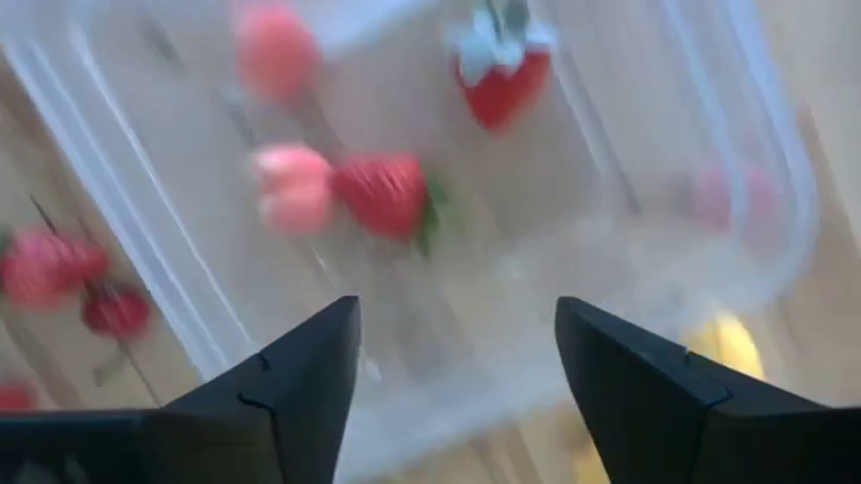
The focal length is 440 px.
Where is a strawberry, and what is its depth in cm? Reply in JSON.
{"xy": [378, 182], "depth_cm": 17.1}
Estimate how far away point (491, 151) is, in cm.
18.2
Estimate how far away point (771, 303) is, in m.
0.190
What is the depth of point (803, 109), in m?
0.178
